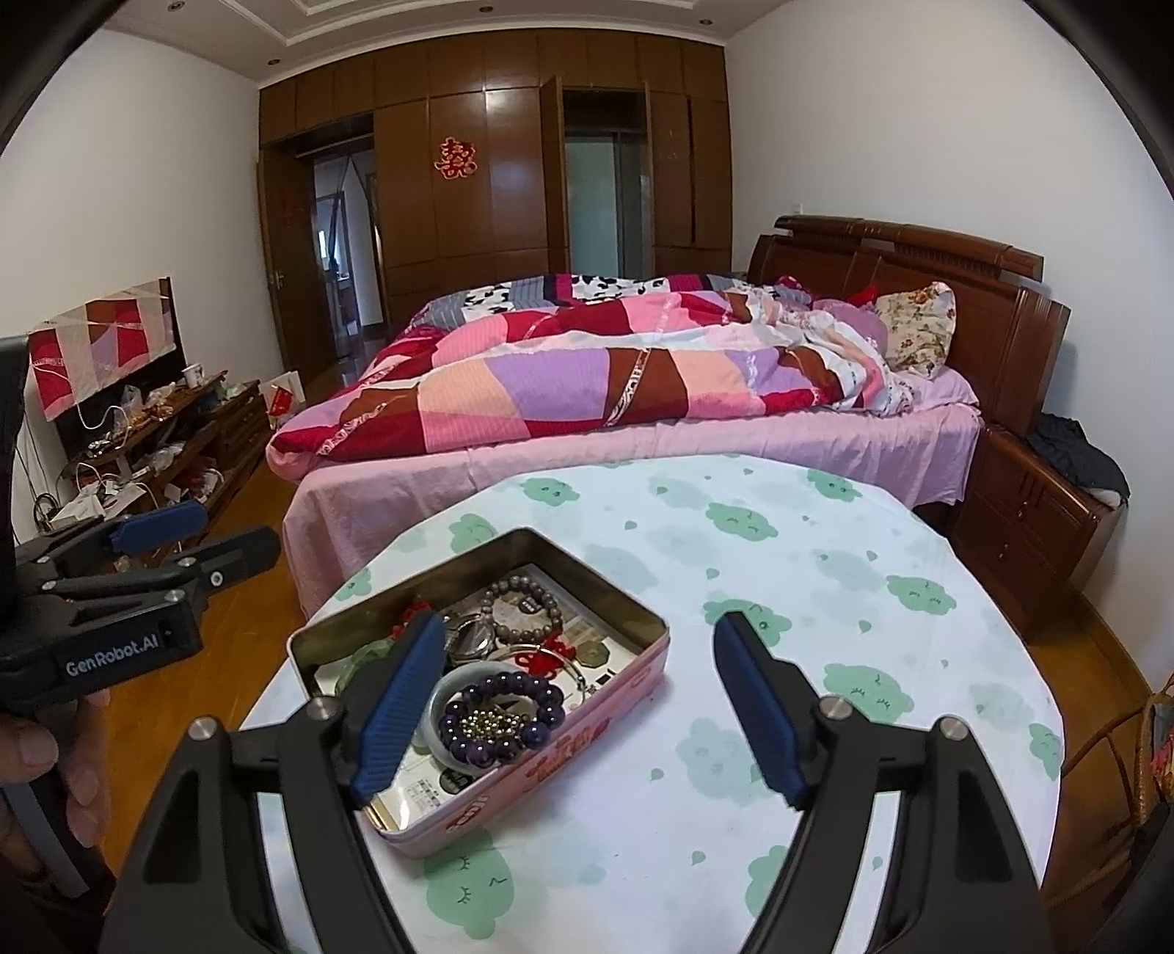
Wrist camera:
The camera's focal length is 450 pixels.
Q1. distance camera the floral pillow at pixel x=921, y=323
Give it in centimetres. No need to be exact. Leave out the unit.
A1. 110

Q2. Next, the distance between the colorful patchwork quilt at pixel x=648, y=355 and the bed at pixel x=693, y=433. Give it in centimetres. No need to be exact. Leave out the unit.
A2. 21

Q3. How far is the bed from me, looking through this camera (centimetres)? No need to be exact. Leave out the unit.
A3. 91

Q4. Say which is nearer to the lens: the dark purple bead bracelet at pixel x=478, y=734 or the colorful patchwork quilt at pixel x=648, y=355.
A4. dark purple bead bracelet

